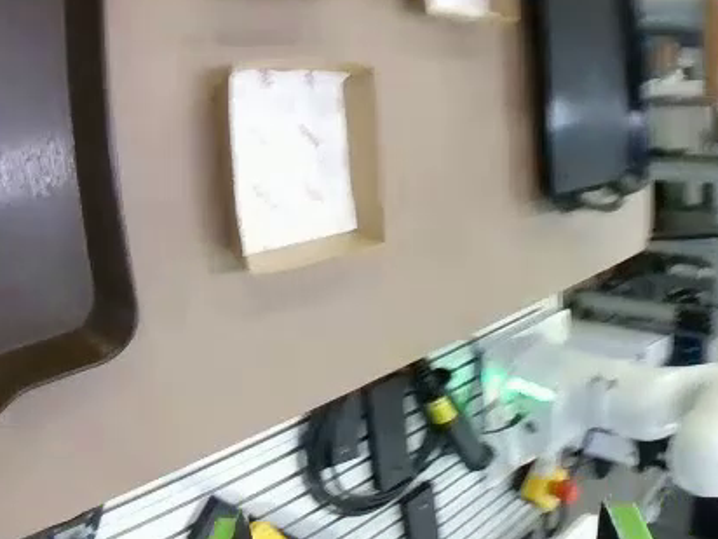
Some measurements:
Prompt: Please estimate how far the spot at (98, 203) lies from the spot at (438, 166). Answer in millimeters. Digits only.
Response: 323

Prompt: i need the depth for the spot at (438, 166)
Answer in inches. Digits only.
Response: 22.8

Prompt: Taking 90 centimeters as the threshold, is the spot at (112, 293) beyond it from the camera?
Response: no

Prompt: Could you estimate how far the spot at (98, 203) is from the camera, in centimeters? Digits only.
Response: 35.9

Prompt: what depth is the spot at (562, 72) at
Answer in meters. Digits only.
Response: 0.705

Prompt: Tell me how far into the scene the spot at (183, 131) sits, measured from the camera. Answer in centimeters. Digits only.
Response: 40.7

